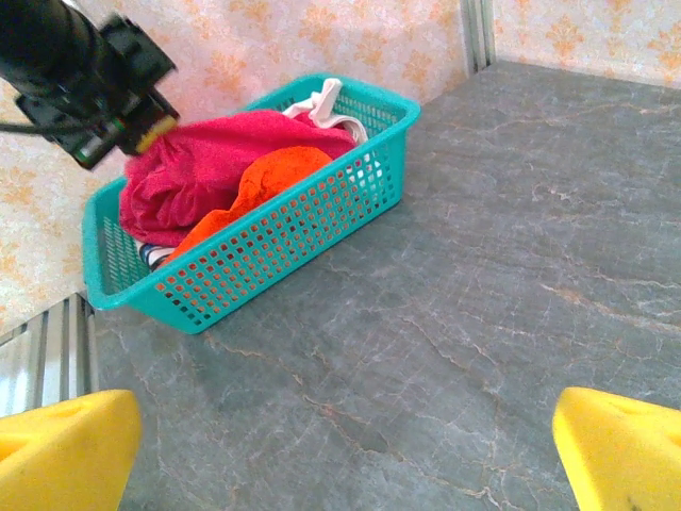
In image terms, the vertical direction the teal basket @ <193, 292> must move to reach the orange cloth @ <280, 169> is up.
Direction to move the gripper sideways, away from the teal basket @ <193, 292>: right.
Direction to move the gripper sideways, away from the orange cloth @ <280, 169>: right.
